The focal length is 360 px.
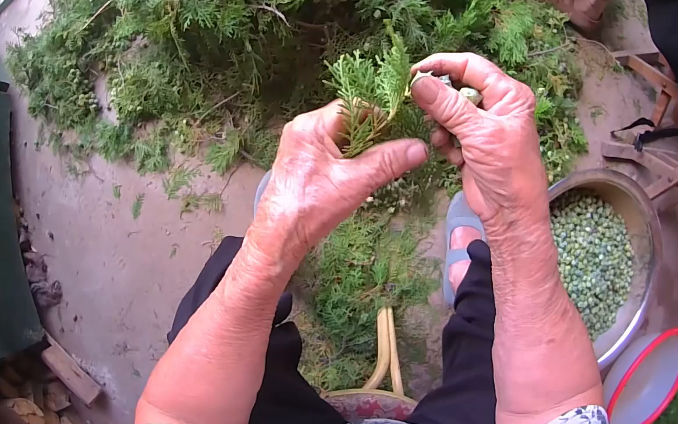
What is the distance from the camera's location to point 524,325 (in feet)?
0.749

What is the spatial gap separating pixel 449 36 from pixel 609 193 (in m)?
0.498

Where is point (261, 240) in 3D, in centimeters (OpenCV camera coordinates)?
(-4.8, 1.9, 22.2)

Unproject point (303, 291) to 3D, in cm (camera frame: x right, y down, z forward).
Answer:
(-7.5, 16.8, 74.0)

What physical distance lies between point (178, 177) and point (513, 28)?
2.543 ft

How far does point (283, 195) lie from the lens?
0.216 meters

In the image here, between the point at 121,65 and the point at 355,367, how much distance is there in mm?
866

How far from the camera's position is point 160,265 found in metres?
0.755

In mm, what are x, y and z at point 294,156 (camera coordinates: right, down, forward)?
(-27, -34, 216)

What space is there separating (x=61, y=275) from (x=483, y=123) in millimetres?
1064

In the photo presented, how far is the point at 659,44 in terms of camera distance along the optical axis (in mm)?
440

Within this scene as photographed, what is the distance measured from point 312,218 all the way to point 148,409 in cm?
21.4

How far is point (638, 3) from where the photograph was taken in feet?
2.109

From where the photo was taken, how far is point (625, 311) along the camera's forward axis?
24.52 inches

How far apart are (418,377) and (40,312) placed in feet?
3.470

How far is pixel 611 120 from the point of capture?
67.8 cm

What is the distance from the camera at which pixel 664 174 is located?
0.544m

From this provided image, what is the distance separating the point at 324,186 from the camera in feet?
0.691
